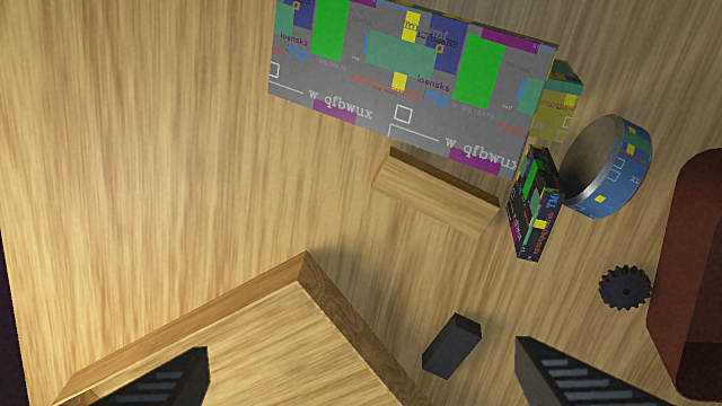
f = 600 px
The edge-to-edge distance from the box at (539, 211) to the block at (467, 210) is 1.0cm.
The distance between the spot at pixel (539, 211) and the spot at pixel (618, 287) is 18.1cm.
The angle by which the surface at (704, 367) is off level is 90 degrees.
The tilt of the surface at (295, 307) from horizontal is 0 degrees.
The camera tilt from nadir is 30 degrees.
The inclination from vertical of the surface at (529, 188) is 0 degrees.
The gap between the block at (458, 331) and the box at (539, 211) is 13.9cm.
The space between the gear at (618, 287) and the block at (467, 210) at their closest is 13.8cm.
